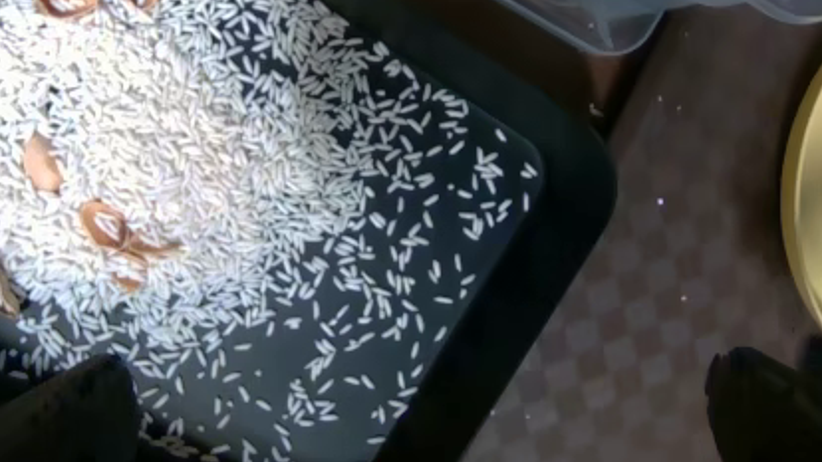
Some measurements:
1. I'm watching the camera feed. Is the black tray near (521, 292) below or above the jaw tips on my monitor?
above
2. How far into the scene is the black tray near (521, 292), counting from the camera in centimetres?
23.4
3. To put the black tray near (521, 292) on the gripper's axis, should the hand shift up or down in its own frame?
down
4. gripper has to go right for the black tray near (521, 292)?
yes
